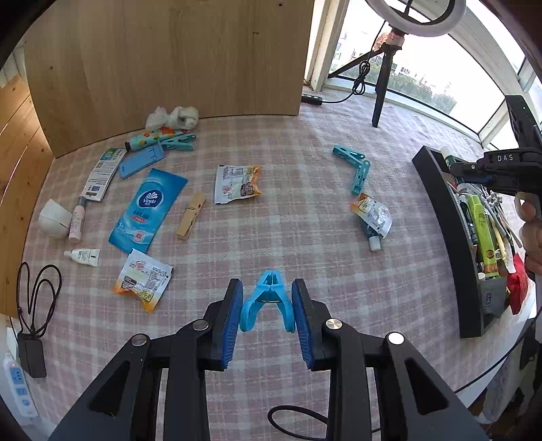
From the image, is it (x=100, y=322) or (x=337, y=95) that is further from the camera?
(x=337, y=95)

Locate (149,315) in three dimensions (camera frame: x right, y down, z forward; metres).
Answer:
(-0.128, 0.090, 0.187)

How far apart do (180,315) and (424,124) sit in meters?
0.621

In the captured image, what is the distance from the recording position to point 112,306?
18.6 centimetres

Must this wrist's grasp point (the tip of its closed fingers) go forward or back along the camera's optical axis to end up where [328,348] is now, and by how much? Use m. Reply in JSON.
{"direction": "back", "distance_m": 0.061}

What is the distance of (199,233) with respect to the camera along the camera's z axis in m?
0.227

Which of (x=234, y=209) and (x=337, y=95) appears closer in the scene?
(x=234, y=209)

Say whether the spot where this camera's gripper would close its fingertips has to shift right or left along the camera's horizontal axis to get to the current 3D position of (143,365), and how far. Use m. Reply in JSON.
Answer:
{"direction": "left", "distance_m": 0.045}

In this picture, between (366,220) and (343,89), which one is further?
(343,89)

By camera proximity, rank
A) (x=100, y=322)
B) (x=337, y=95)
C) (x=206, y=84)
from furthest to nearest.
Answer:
(x=337, y=95) > (x=206, y=84) > (x=100, y=322)

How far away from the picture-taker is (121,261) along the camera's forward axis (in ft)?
0.676

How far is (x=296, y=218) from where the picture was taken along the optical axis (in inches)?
9.39

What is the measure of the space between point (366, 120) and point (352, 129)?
57 mm

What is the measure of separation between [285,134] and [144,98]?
24.4 centimetres

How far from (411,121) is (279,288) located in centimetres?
49.9

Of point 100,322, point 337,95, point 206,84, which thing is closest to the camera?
point 100,322

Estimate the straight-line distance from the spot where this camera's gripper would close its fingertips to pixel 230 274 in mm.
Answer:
89

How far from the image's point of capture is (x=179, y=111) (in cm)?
27.2

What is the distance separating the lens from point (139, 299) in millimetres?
192

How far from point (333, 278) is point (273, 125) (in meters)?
0.245

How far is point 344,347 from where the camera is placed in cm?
6.5

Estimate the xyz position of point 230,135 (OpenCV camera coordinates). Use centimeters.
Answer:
(-5.5, -14.5, 28.7)

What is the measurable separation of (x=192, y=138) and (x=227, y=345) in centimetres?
29.2

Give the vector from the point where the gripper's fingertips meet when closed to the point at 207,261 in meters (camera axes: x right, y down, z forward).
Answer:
(-0.064, -0.004, 0.085)

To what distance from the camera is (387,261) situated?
221 mm

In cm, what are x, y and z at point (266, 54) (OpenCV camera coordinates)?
(-0.1, -25.4, 21.6)

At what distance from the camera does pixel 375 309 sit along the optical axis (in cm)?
19.9
